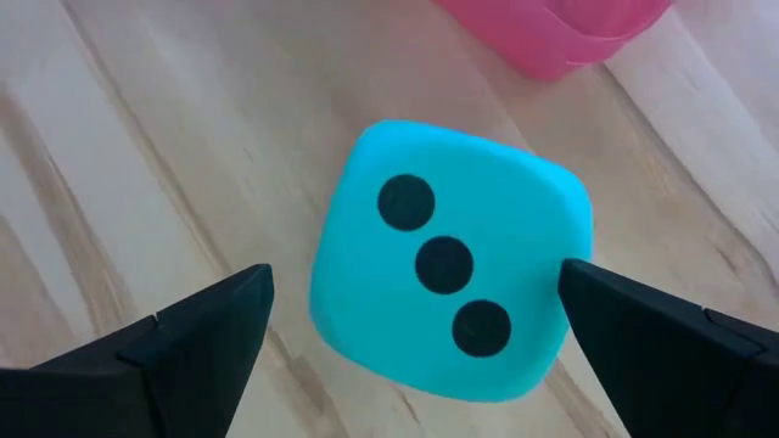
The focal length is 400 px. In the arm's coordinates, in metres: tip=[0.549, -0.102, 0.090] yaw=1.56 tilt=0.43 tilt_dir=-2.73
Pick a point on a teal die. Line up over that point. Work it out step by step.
Teal die: pixel (443, 274)
Where the gripper would land: (427, 279)
Offset right in the image ≈ 0.005 m
Offset up in the image ≈ 0.002 m
Image right, in the arm's axes = (cos(yaw), sin(yaw)) = (cos(1.56), sin(1.56)) = (0.011, 1.000)
Image up, in the arm's axes = (-sin(yaw), cos(yaw)) = (-1.000, 0.011)
Move = offset right × image right + offset up × image up = 0.005 × (0.011, 1.000) + 0.002 × (-1.000, 0.011) = (-0.002, 0.005) m
New position = tip + move = (0.549, -0.102) + (-0.002, 0.005) = (0.547, -0.097) m
Length of the move = √((-0.002)² + 0.005²) = 0.005 m
Lined up to begin with (within 0.02 m)? 0.005 < 0.02, so yes
